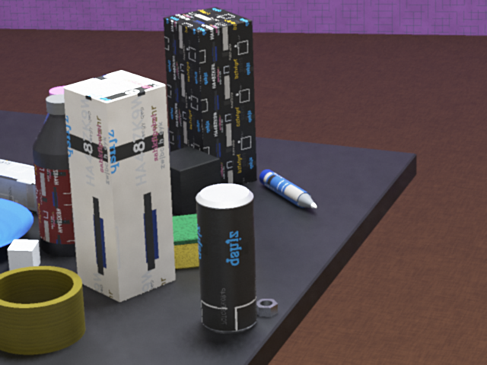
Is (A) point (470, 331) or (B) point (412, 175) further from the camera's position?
(A) point (470, 331)

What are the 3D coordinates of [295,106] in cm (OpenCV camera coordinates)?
(14.2, -20.9, 425.4)

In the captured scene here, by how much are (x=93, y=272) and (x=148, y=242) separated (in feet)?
0.216

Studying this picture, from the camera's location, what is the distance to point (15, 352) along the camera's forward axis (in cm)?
144.0

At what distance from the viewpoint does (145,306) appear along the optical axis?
1.526 m

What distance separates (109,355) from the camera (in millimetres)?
1432

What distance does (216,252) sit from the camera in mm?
1432

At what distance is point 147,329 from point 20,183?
34.5cm

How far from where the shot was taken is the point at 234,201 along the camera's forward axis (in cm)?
141.7

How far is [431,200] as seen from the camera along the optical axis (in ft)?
11.793

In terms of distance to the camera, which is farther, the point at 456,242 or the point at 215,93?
the point at 456,242

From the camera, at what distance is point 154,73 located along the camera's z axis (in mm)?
4571

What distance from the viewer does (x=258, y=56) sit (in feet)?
15.403

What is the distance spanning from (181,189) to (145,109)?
242 millimetres

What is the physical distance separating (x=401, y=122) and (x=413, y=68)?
1.562ft

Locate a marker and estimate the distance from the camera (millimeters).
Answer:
[286, 189], 1760 millimeters

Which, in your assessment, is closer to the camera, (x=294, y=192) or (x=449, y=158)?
(x=294, y=192)

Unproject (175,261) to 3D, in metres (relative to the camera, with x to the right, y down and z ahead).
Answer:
(-0.070, 0.082, 1.598)
